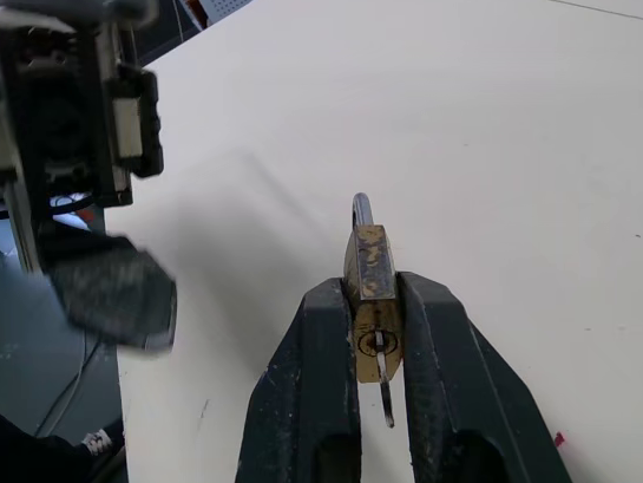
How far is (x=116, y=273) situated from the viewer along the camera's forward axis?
0.148m

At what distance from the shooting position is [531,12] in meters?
0.337

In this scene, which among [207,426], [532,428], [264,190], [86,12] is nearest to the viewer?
[532,428]

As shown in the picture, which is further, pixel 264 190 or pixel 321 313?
pixel 264 190

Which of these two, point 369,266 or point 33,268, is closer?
point 369,266

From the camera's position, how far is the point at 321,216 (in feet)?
0.908

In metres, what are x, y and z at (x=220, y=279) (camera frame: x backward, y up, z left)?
(-0.274, -0.022, 0.059)

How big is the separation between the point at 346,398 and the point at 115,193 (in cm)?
11.4

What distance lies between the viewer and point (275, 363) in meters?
0.071

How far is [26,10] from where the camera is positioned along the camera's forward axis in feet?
0.407

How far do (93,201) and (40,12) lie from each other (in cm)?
5.6

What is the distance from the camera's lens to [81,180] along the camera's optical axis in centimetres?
14.7

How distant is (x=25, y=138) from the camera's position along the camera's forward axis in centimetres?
13.0

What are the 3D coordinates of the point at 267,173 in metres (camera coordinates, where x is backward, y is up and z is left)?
(-0.330, 0.048, 0.038)

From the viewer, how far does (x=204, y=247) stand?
300 millimetres

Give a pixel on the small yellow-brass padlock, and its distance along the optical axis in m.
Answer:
[371, 285], 0.090 m

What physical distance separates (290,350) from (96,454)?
44.04 inches

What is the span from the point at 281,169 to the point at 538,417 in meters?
0.279

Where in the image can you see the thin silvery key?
[385, 391]
